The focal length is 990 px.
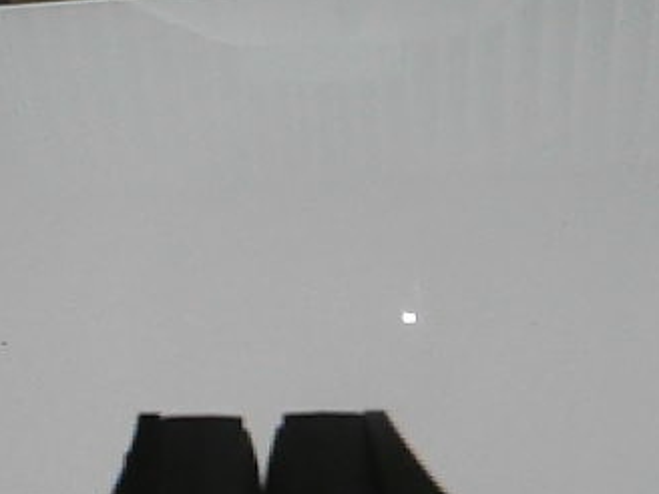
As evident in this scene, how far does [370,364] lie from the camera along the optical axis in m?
0.406

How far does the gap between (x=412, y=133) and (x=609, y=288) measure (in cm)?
18.3

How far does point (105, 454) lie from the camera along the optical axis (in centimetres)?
36.8

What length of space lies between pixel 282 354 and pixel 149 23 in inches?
18.45

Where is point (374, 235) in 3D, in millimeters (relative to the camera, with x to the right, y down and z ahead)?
(22, -6, 491)

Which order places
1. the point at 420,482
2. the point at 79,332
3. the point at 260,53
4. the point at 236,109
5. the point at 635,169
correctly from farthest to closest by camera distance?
the point at 260,53 → the point at 236,109 → the point at 635,169 → the point at 79,332 → the point at 420,482

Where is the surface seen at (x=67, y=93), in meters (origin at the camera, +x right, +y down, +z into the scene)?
(-0.184, -0.108, 0.680)

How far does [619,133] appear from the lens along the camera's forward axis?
57.2cm

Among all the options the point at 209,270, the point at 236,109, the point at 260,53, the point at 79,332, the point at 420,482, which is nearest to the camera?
the point at 420,482

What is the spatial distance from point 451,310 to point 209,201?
160mm

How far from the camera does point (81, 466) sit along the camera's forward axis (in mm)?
364

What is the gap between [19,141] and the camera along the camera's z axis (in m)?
0.615

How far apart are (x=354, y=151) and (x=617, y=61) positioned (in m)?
0.205

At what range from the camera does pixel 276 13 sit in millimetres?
800

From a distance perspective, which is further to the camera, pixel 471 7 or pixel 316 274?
pixel 471 7

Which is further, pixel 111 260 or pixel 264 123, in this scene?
pixel 264 123

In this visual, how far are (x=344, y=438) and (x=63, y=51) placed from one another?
2.305 feet

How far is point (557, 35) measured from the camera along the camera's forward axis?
0.710 m

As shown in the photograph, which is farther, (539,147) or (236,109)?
(236,109)

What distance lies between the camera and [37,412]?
0.390 m

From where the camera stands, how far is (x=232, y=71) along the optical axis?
0.696m

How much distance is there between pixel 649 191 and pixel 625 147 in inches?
2.05

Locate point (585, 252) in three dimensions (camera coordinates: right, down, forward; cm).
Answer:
(11.7, 0.2, 46.8)
